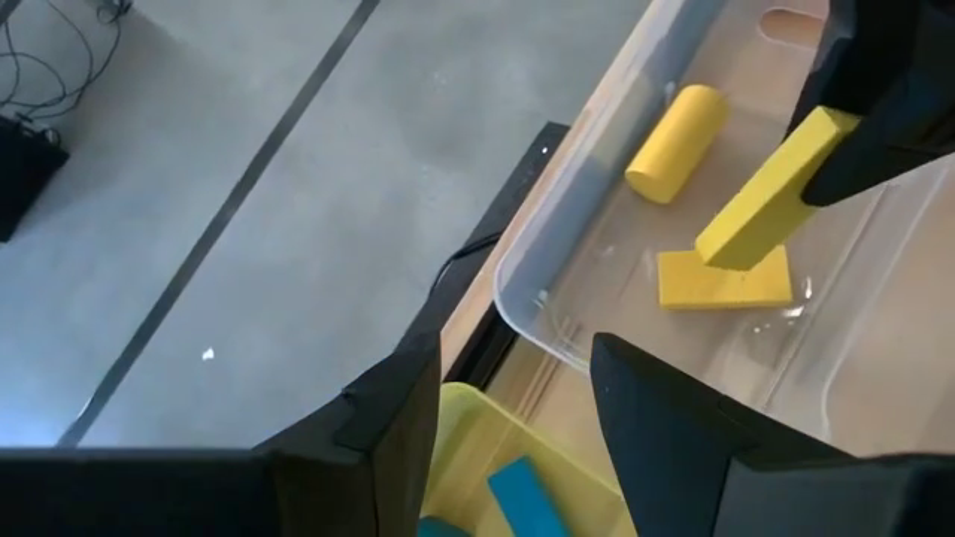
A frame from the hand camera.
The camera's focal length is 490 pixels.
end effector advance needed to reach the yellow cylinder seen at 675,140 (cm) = 17.1
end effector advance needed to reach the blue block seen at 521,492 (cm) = 9.6
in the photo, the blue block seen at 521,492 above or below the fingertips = below
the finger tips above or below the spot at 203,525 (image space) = above
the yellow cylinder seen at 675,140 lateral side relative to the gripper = right
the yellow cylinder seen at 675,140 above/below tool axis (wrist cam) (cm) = 3.4 up
